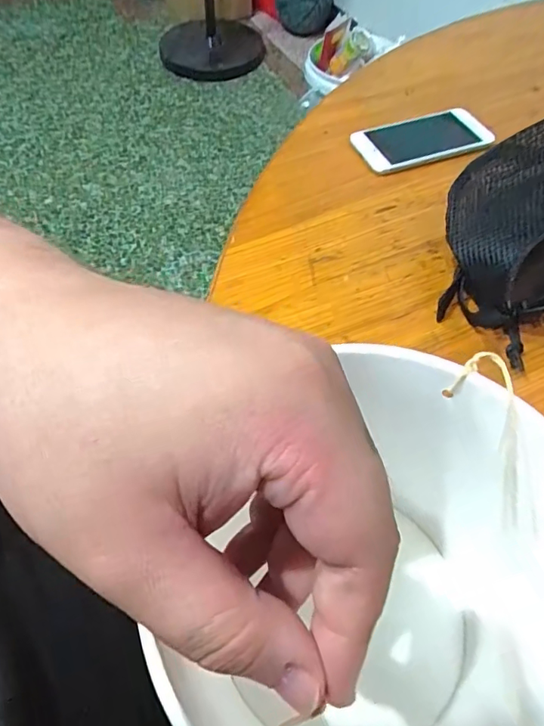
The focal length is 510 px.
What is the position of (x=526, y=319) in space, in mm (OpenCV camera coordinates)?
(192, -33, 384)

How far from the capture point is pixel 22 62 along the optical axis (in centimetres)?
213.3

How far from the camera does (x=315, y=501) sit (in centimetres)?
11.3

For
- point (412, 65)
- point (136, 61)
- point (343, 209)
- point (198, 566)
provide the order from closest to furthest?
point (198, 566)
point (343, 209)
point (412, 65)
point (136, 61)

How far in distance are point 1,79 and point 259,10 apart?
1055 mm

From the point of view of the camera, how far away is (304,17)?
1999 millimetres

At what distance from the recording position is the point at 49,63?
206.8 cm

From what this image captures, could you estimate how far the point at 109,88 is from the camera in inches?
75.90

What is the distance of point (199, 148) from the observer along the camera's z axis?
1726mm

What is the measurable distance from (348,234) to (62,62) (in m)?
2.20

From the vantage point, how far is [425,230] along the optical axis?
0.44 meters

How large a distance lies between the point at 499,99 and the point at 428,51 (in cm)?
9.9

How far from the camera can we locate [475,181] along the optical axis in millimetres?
395

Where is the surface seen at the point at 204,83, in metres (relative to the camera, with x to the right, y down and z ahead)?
(-0.251, -1.036, 1.887)

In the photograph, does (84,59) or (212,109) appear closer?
(212,109)

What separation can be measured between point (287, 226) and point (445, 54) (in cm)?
32.6

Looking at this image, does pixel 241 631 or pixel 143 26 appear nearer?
pixel 241 631

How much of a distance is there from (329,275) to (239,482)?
12.47 inches

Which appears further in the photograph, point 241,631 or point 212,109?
point 212,109

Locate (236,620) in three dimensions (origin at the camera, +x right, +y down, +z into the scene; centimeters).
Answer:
(-0.9, 6.2, 12.2)

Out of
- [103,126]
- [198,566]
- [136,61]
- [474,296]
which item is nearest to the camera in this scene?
[198,566]

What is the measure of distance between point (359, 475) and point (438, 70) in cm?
59.6

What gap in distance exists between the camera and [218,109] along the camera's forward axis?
1.81 metres
